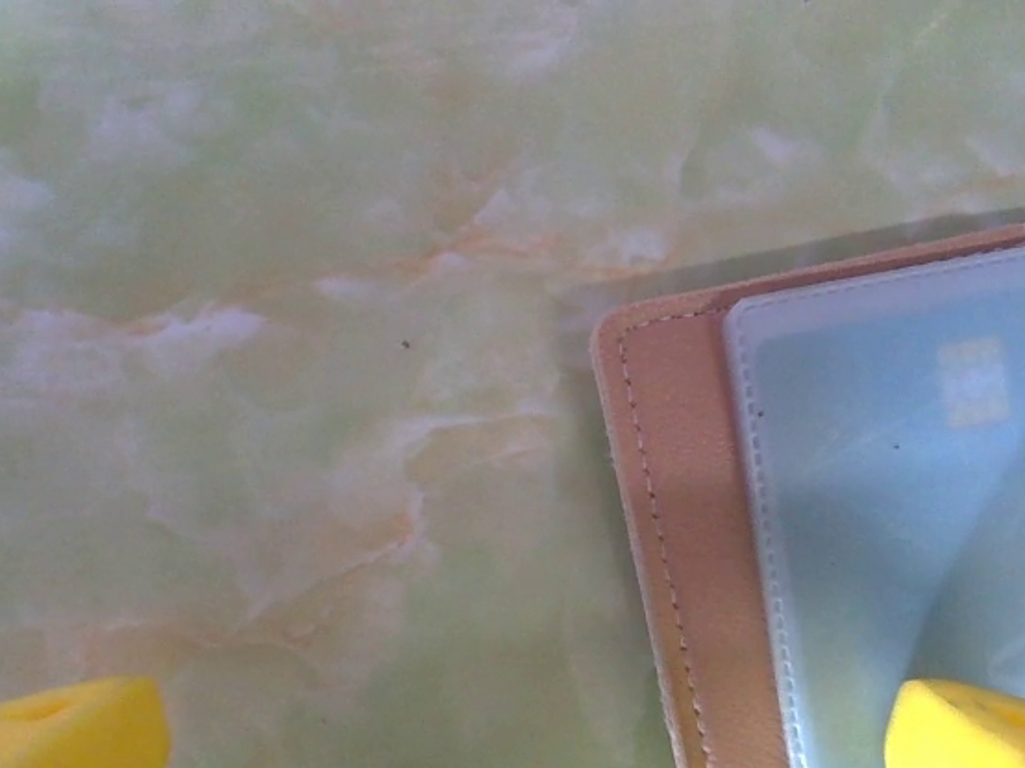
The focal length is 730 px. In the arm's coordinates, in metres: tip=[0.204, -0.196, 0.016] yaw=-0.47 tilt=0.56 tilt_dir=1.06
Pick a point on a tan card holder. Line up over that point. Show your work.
Tan card holder: pixel (661, 369)
Spot straight below the gripper: (523, 660)
Offset right in the picture: about 0.018 m
Offset up in the picture: about 0.039 m
Picture right, in the arm's axes = (cos(yaw), sin(yaw)) = (cos(-0.47), sin(-0.47)) = (0.892, -0.453)
Picture up, in the arm's axes = (-sin(yaw), cos(yaw)) = (0.453, 0.892)
Move = offset right * picture right + offset up * picture up = 0.018 * (0.892, -0.453) + 0.039 * (0.453, 0.892) = (0.034, 0.027) m
Target = tip + move = (0.204, -0.196) + (0.034, 0.027) = (0.238, -0.169) m
Length of the move = sqrt(0.034^2 + 0.027^2) = 0.043 m
Lined up before the move (within 0.02 m)? 0.043 >= 0.02, so no
